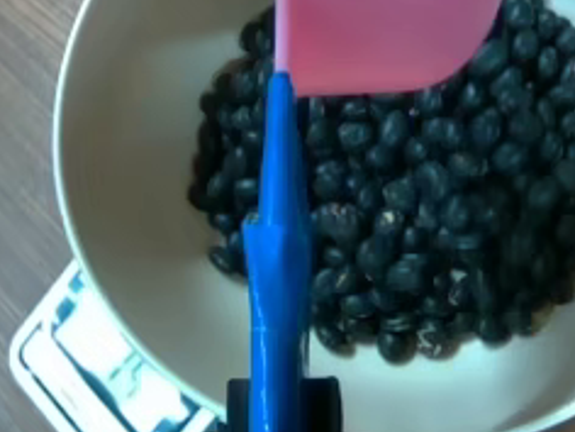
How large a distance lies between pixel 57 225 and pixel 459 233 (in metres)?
0.173

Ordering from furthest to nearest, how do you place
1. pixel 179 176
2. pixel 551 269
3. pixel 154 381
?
pixel 154 381 > pixel 179 176 > pixel 551 269

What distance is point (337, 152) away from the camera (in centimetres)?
22.5

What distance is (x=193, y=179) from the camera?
9.64 inches

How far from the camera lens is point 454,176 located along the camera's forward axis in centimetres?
21.6

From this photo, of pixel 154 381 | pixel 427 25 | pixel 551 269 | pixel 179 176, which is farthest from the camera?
pixel 154 381

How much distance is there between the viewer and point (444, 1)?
0.402 ft

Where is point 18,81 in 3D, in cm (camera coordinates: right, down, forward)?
(-11.7, -5.8, 34.0)

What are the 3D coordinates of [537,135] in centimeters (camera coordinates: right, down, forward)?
(6.7, -2.2, 21.2)

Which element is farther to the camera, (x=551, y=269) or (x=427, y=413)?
(x=551, y=269)

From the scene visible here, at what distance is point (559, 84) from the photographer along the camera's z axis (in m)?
0.220

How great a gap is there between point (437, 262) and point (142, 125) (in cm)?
9.3

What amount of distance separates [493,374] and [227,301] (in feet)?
0.250

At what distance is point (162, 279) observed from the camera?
0.704 feet

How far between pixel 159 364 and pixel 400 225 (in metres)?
0.076

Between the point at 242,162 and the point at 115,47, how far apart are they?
4.9 centimetres

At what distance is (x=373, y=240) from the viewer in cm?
21.8

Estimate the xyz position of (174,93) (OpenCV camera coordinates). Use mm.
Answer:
(-34, -37, 239)

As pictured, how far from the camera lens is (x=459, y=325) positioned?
219 mm

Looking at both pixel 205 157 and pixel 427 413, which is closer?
pixel 427 413

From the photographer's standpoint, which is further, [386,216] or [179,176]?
[179,176]

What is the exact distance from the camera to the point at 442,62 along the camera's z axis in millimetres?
131
